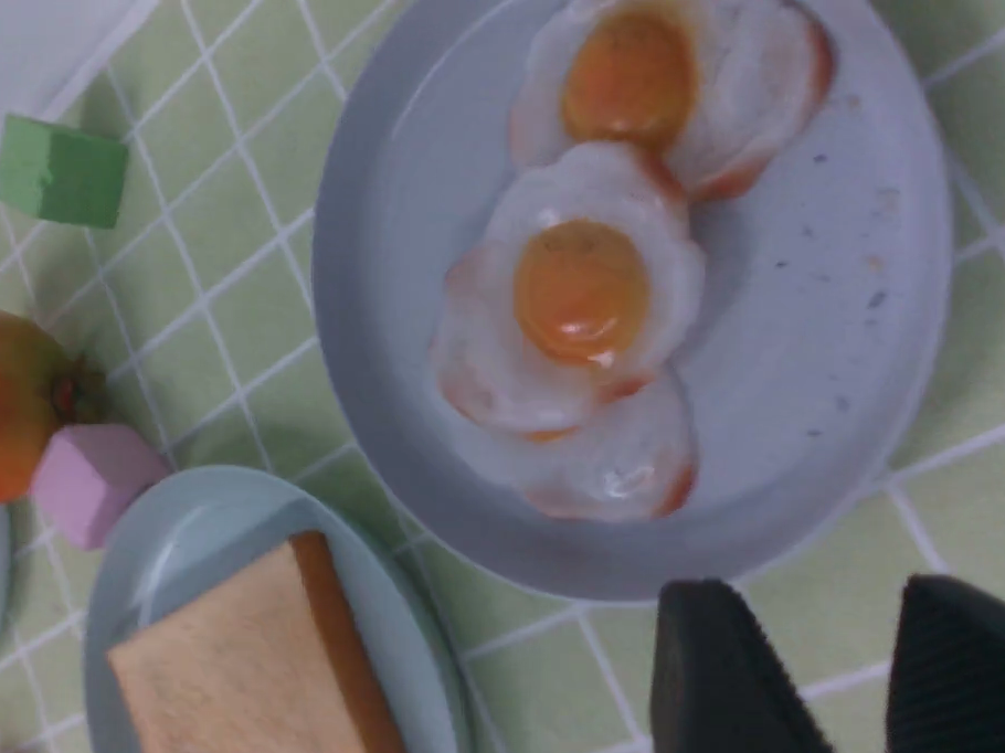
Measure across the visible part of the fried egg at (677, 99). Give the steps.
Real size ≈ 8.5 cm
Endpoints: (516, 99), (822, 99)
Size in the image = 822 − 516 = 306 px
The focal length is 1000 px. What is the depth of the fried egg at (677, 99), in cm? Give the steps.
Depth = focal length × real size / size in the image = 1000 × 8.5 / 306 = 27.8 cm
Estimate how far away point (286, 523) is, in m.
0.364
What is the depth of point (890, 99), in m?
0.237
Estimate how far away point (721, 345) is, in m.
0.266
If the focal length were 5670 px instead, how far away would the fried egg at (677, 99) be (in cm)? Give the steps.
Depth = focal length × real size / size in the image = 5670 × 8.5 / 306 = 157.5 cm
